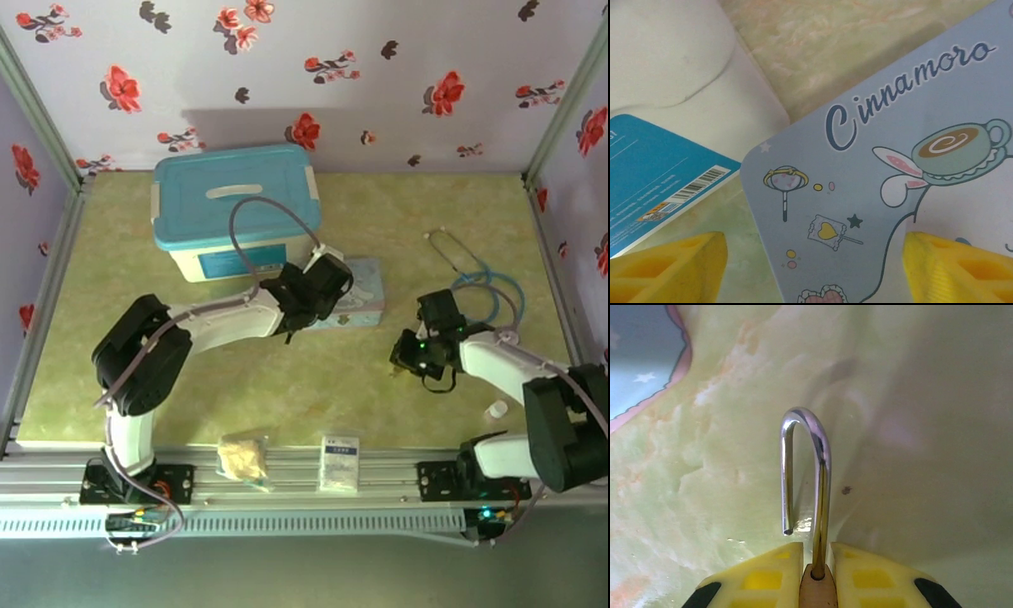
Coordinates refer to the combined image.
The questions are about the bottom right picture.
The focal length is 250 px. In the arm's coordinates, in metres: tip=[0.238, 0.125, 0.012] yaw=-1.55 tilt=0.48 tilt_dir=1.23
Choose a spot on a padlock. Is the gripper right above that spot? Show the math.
Padlock: pixel (821, 494)
Spot straight below the gripper: (820, 549)
Error right in the image: about 0.008 m
Error up in the image: about 0.029 m
Image right, in the arm's axes = (cos(yaw), sin(yaw)) = (cos(-1.55), sin(-1.55)) = (0.021, -1.000)
Image up, in the arm's axes = (-sin(yaw), cos(yaw)) = (1.000, 0.021)
Move = error right * image right + error up * image up = 0.008 * (0.021, -1.000) + 0.029 * (1.000, 0.021) = (0.029, -0.007) m
Goal = tip + move = (0.238, 0.125) + (0.029, -0.007) = (0.267, 0.118) m
Distance to move = sqrt(0.029^2 + (-0.007)^2) = 0.030 m
Lined up (within 0.02 m)? 0.030 >= 0.02, so no
